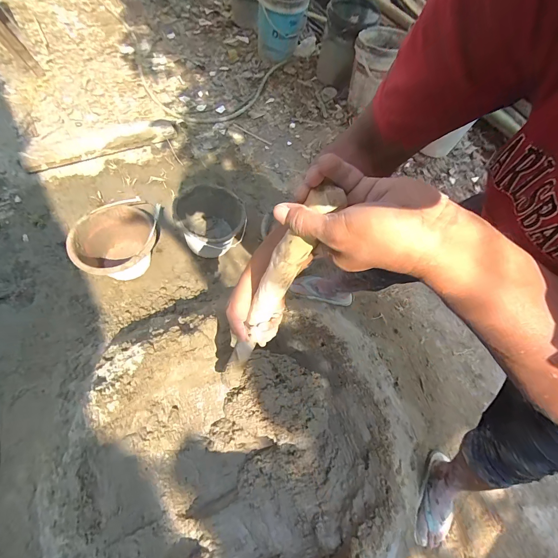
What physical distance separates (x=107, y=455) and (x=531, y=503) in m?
1.399

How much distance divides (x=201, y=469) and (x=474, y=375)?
3.586ft

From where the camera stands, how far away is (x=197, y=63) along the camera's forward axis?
211.7 centimetres

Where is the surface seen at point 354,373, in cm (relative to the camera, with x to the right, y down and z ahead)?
(22.5, 28.3, 87.6)

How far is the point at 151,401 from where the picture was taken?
2.926 ft

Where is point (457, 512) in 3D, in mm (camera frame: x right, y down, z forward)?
(610, 798, 1002)

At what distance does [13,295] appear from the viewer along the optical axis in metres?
1.195

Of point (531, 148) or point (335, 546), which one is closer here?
point (531, 148)

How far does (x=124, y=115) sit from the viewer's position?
1823mm

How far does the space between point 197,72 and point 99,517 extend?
8.015 ft

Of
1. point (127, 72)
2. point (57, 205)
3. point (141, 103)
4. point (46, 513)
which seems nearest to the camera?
point (46, 513)

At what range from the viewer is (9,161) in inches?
61.01

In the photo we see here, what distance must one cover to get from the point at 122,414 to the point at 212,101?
1.850 m

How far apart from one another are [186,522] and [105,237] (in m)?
1.056

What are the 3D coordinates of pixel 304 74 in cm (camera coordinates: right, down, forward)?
(17.0, -136.2, 195.0)

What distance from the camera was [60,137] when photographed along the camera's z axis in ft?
5.389

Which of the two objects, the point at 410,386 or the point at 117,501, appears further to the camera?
the point at 410,386

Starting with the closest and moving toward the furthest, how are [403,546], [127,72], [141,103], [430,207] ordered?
1. [430,207]
2. [403,546]
3. [141,103]
4. [127,72]

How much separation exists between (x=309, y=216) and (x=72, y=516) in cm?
89.5

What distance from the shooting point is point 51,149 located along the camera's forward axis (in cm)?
152.0

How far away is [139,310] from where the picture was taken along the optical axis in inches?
46.77

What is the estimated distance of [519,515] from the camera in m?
1.008

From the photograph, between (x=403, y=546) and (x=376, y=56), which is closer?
(x=403, y=546)
